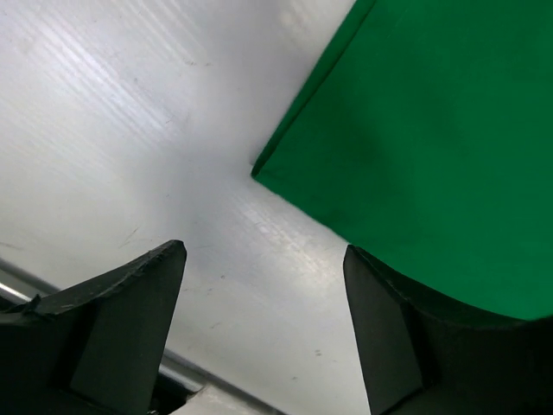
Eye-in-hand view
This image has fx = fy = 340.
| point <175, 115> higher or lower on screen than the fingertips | higher |
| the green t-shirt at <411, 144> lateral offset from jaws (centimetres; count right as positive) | 8.0 |
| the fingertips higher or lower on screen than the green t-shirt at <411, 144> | lower |
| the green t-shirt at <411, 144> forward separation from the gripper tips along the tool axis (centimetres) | 6.5 |
